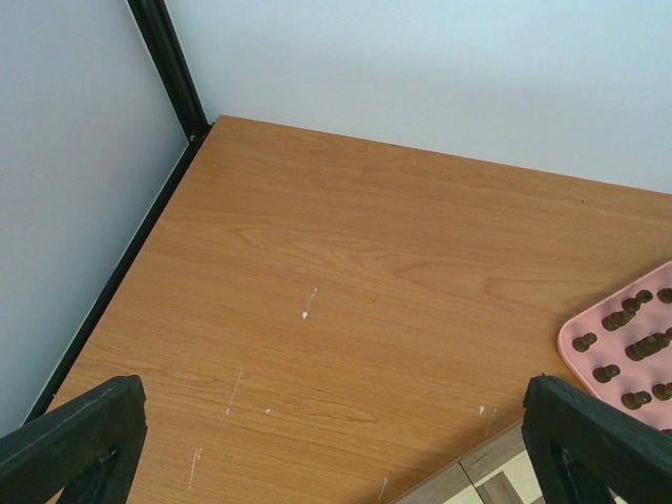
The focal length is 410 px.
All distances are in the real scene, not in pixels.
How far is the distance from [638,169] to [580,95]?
5.80 inches

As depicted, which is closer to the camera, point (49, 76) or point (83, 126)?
point (49, 76)

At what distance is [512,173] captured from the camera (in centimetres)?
56.0

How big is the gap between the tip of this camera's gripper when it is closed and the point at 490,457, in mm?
332

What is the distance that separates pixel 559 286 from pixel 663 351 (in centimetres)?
11.7

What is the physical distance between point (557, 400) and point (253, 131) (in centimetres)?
59.0

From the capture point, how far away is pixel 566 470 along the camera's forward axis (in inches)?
3.17

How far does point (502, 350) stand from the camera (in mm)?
435

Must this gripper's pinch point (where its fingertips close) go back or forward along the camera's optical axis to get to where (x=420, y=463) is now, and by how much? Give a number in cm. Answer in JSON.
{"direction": "forward", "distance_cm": 28.6}

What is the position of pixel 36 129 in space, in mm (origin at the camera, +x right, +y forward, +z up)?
(-291, 399, 122)

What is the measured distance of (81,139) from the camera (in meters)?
0.453

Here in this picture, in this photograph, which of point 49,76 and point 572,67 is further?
point 572,67

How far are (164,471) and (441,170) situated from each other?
1.572 feet

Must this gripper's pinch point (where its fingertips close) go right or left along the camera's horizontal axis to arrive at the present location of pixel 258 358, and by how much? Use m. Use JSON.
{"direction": "left", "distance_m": 0.078}

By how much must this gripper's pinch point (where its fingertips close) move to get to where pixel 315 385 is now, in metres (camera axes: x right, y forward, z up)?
(-0.018, 0.322, -0.100)

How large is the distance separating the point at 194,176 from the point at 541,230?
1.514 feet

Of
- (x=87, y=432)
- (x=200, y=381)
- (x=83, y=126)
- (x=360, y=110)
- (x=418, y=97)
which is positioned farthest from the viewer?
(x=360, y=110)

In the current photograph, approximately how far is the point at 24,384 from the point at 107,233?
19.3 cm

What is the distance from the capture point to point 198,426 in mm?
398

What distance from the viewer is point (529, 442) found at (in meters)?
0.093

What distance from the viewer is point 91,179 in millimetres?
480

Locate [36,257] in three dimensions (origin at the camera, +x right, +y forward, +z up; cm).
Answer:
(-31.2, 42.8, -0.4)

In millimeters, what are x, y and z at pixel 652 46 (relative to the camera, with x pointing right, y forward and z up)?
(316, 401, 204)

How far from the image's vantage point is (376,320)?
17.85 inches

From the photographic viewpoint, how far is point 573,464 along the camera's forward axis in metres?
0.080

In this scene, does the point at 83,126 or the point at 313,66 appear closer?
the point at 83,126

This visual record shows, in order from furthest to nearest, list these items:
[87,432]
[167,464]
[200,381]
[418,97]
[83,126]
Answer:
[418,97], [83,126], [200,381], [167,464], [87,432]
